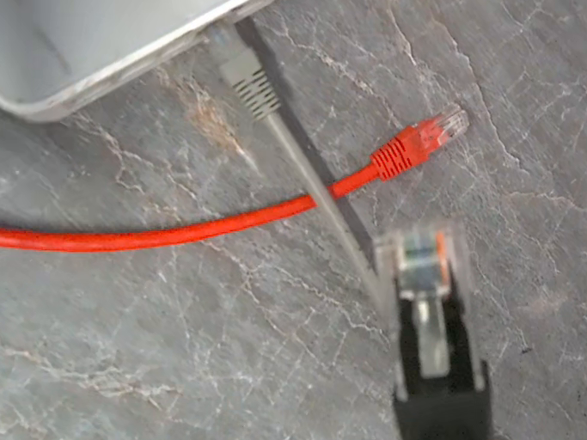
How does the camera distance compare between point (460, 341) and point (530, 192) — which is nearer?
point (460, 341)

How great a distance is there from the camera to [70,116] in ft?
0.734

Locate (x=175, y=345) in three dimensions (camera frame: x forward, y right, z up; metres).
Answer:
(0.229, -0.038, -0.042)

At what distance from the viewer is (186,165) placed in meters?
0.229

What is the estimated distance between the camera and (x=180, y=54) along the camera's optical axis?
229mm

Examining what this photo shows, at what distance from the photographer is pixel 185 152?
22.9cm

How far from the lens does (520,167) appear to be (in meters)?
0.251

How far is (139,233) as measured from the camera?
8.94 inches

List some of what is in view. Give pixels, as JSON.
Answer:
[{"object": "black-booted clear network plug", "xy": [420, 259]}]

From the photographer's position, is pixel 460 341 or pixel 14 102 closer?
pixel 460 341

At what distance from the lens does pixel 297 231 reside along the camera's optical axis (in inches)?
9.27

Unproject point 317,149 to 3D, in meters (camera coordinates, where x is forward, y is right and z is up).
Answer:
(0.236, 0.012, 0.026)

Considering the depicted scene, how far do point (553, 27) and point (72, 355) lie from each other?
234 millimetres

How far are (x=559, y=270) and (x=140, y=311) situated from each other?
0.179 meters

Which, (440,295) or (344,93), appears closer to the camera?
(440,295)

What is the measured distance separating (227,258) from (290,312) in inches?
1.22

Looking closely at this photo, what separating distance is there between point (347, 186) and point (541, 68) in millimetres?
110

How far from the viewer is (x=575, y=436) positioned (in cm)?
25.7
